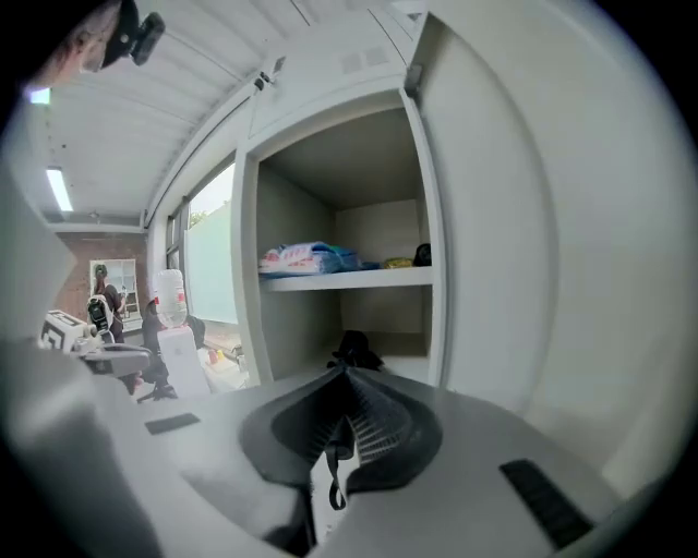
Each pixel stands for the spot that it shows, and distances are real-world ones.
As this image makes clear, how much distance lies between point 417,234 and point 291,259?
392mm

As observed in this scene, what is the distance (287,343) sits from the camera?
1.022 feet

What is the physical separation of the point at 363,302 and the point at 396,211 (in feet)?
1.042

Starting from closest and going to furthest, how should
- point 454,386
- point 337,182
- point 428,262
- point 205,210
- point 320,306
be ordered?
point 454,386 → point 428,262 → point 337,182 → point 320,306 → point 205,210

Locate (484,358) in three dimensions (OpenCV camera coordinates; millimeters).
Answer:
(89, 50, 84)

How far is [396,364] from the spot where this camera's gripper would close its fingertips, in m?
0.292

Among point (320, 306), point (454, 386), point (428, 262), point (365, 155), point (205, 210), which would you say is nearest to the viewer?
point (454, 386)

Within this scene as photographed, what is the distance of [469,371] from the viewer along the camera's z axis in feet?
0.324

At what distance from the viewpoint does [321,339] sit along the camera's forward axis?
44.0 centimetres

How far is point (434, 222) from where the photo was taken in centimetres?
12.3

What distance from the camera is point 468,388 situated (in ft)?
0.319

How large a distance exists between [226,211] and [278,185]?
1.483 m

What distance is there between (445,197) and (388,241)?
39.2 cm

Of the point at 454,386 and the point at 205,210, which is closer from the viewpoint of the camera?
the point at 454,386

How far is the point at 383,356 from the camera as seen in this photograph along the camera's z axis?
1.260 ft

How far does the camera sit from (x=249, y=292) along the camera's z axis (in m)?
0.220

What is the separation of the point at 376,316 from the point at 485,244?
49.3 cm

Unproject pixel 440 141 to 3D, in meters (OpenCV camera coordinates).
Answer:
(0.078, -0.120, 0.104)

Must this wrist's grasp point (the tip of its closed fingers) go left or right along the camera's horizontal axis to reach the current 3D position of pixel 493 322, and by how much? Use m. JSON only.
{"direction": "right", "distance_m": 0.094}

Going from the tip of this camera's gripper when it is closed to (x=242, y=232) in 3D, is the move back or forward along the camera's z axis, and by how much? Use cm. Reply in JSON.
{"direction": "forward", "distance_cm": 10.3}

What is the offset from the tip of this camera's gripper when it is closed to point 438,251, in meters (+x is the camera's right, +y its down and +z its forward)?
(0.080, -0.078, 0.016)

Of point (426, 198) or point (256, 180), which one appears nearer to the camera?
point (426, 198)

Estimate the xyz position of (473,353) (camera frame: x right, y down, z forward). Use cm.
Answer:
(8.9, 5.1, 9.6)

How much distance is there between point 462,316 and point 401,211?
1.461 feet

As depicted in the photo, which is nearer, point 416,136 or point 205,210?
point 416,136

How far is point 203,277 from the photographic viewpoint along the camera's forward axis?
4.893 ft

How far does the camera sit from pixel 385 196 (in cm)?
43.9
